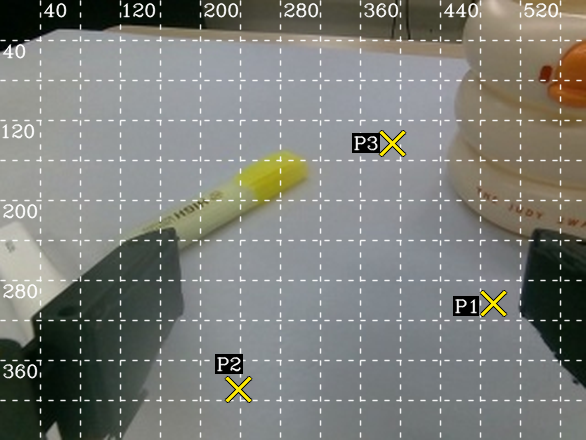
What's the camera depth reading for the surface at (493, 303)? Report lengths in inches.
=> about 6 inches
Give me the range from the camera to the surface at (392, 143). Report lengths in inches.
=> about 10 inches
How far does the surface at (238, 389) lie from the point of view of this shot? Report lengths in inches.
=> about 6 inches
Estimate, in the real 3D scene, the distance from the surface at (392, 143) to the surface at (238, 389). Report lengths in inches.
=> about 7 inches
